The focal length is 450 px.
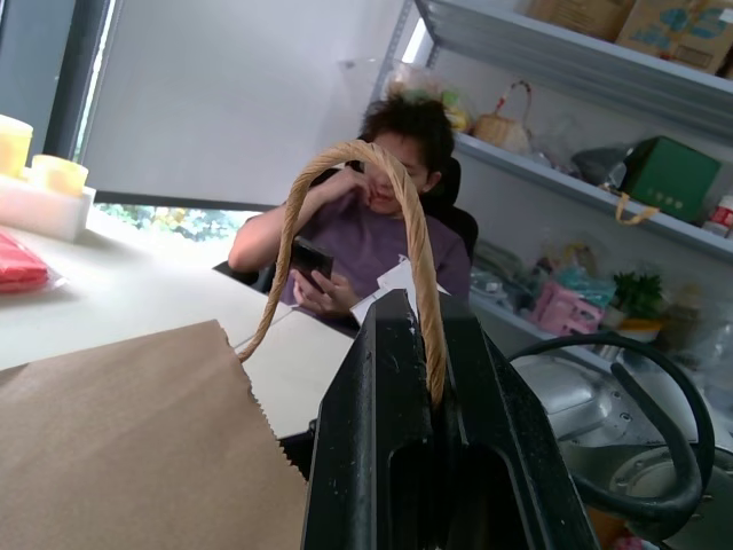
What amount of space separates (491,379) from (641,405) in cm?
17.8

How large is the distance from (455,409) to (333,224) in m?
0.993

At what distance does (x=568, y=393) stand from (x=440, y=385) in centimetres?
20.5

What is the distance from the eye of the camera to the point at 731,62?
118.9 cm

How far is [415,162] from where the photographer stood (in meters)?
0.981

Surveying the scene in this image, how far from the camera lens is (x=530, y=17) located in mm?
1348

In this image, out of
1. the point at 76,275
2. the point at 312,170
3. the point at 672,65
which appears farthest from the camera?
the point at 672,65

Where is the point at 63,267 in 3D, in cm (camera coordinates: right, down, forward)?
(-35.9, -0.9, 52.3)

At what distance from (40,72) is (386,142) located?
2.247 ft

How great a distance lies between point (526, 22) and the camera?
129.4 centimetres

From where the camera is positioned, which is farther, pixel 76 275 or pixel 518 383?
pixel 76 275

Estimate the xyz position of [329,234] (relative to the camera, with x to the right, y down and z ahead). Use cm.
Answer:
(-8.7, -9.4, 103.0)

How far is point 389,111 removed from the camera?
976 mm

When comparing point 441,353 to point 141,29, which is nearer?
point 441,353

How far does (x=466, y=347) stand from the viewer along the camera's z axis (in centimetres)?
7.1

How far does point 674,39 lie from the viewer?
3.926 feet

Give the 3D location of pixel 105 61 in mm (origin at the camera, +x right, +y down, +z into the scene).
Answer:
(-510, -418, 862)

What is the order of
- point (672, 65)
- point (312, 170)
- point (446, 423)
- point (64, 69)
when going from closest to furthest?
point (446, 423)
point (312, 170)
point (64, 69)
point (672, 65)

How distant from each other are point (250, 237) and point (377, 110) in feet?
1.317

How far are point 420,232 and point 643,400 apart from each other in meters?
0.188

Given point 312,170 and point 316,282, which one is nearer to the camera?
point 312,170

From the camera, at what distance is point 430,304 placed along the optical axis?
0.230 ft

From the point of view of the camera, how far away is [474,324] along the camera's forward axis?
7.6 centimetres
